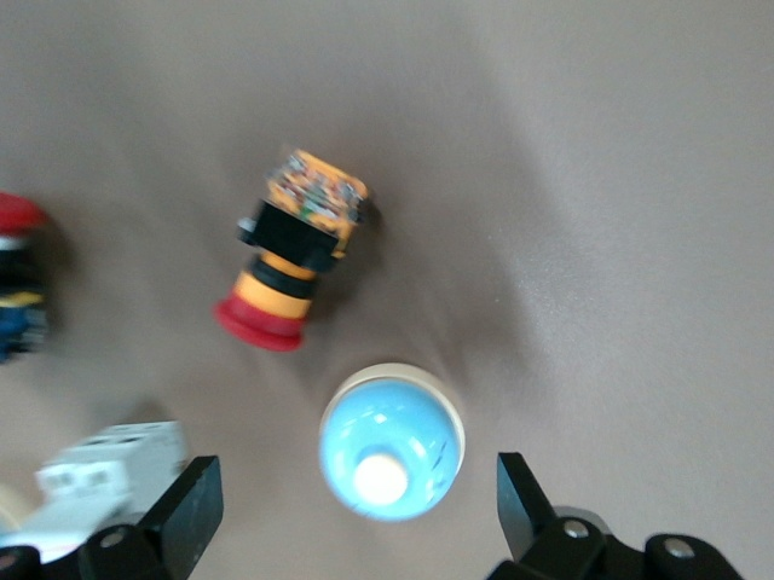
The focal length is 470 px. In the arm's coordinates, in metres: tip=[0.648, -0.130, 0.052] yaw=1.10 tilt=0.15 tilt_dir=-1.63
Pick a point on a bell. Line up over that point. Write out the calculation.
Bell: at (392, 444)
Going straight down, the gripper lands at: (367, 438)
Error right in the image ~ 0.009 m
Error up in the image ~ -0.001 m
Image right, in the arm's axes = (cos(yaw), sin(yaw)) = (cos(1.10), sin(1.10)) = (0.454, 0.891)
Image up, in the arm's axes = (-sin(yaw), cos(yaw)) = (-0.891, 0.454)
Move = error right * image right + error up * image up = 0.009 * (0.454, 0.891) + (-0.001) * (-0.891, 0.454) = (0.005, 0.008) m
Target = tip + move = (0.648, -0.130) + (0.005, 0.008) = (0.653, -0.122) m
Length of the move = sqrt(0.005**2 + 0.008**2) = 0.009 m
Lined up before the move (within 0.02 m)? 0.009 < 0.02, so yes
